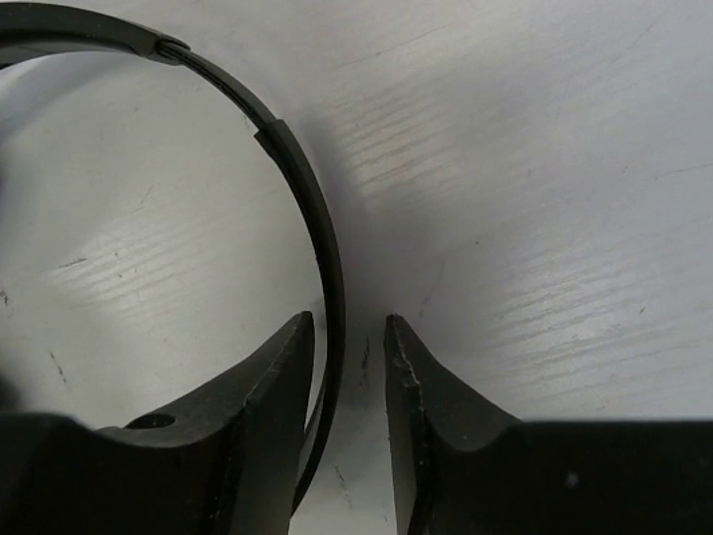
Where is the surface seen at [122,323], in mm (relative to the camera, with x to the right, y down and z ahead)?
(-74, 18, 168)

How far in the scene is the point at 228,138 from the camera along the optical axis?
0.479 feet

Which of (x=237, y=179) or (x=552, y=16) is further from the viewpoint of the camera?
(x=237, y=179)

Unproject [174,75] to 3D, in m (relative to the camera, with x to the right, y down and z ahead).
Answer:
(-0.050, -0.053, 0.145)

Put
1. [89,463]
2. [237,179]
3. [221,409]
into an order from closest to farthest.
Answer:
[89,463] < [221,409] < [237,179]

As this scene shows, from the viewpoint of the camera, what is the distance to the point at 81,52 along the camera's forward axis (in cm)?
14.9

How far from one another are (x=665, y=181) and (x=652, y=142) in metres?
0.010

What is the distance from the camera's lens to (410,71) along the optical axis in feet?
0.433

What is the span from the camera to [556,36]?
0.404 ft

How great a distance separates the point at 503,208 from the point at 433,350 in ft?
0.145

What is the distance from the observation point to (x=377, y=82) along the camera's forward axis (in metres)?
0.134

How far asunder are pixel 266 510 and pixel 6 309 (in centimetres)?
13.9

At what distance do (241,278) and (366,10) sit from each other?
80 millimetres

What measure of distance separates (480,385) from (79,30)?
0.135 m

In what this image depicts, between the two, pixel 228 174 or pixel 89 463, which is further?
pixel 228 174

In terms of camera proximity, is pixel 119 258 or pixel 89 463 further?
pixel 119 258

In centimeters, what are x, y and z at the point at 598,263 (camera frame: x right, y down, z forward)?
(6.2, -0.1, 13.3)

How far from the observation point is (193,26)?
5.54 inches

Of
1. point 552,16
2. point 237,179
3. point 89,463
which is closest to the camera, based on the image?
point 89,463

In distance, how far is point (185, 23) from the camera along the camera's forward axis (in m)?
0.141

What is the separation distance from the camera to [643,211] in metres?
0.128

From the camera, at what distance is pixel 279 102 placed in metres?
0.141

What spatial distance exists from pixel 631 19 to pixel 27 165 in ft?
0.563
